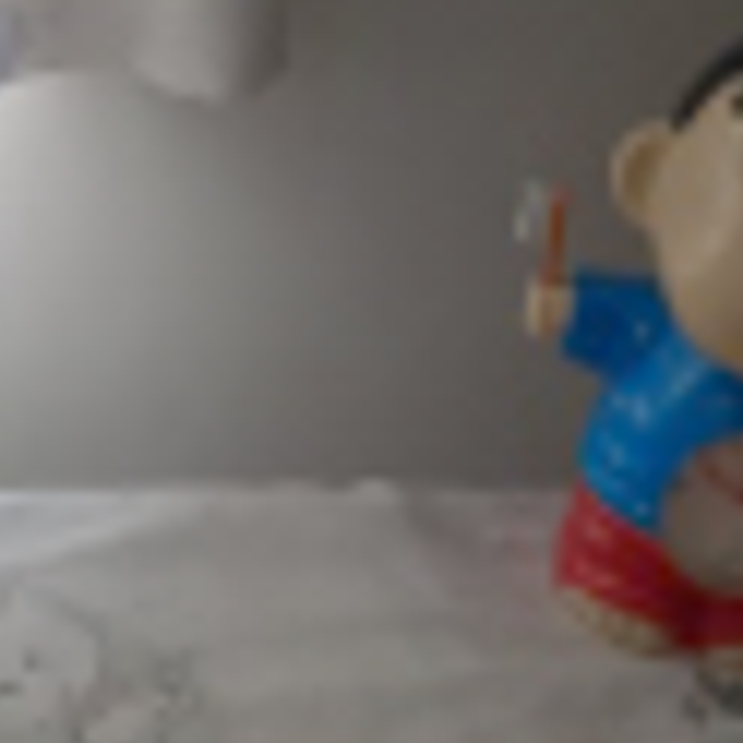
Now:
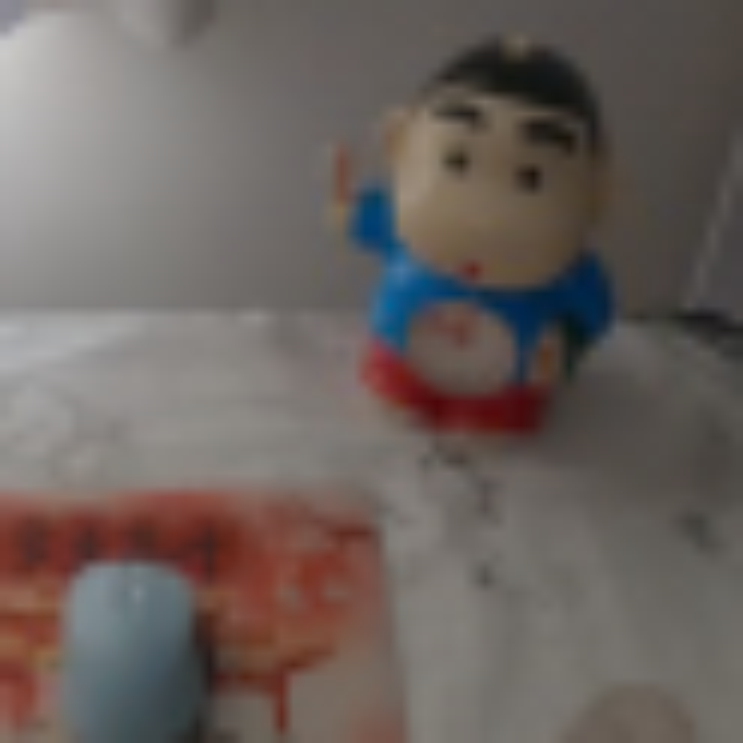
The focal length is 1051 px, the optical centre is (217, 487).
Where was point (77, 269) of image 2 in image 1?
[68, 452]
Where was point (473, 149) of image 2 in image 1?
out of view
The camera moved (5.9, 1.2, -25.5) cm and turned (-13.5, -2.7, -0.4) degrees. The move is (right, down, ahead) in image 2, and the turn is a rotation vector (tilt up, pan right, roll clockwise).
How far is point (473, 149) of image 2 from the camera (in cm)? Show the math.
Same point in image 1: out of view, so can't triangulate
Depth ~ 47.2 cm
